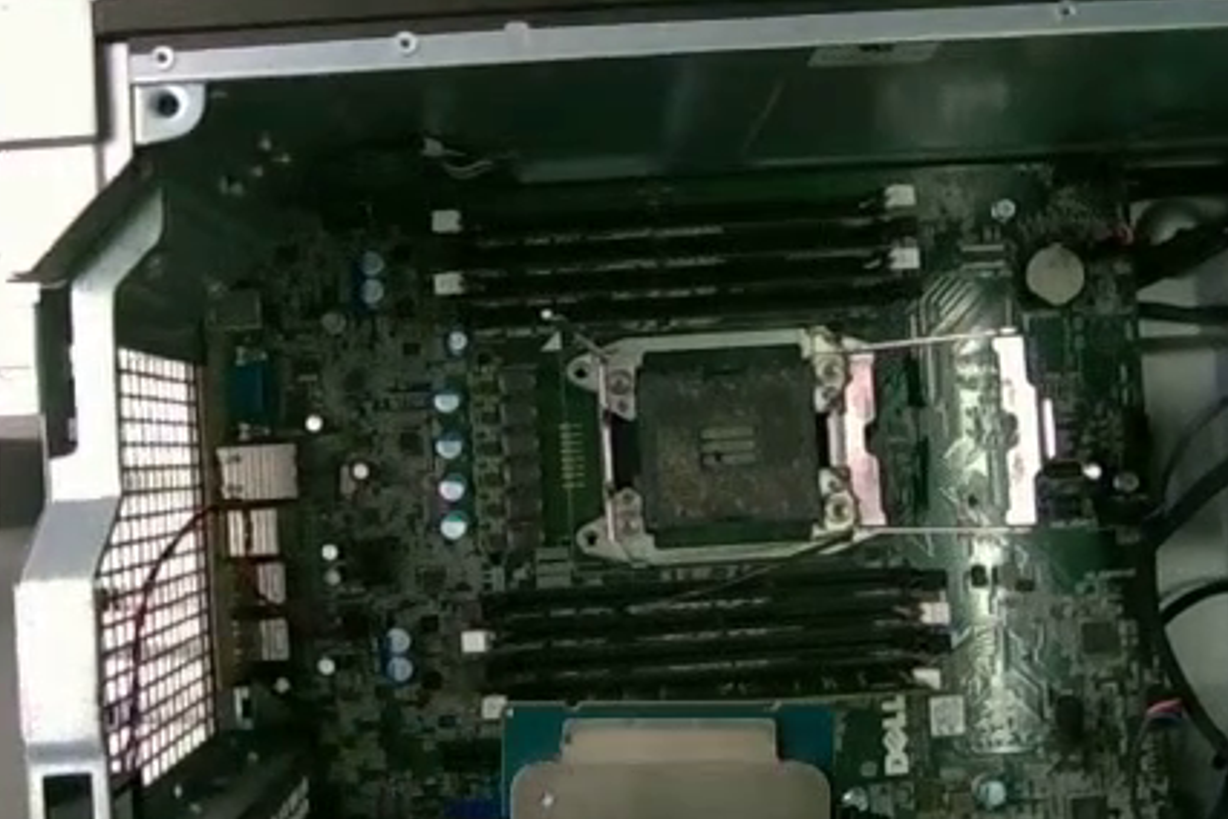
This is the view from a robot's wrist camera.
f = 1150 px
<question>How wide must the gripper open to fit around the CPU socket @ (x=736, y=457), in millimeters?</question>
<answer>About 86mm across.</answer>
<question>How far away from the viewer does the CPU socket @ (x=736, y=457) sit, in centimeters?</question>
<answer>38.1cm from the camera.</answer>
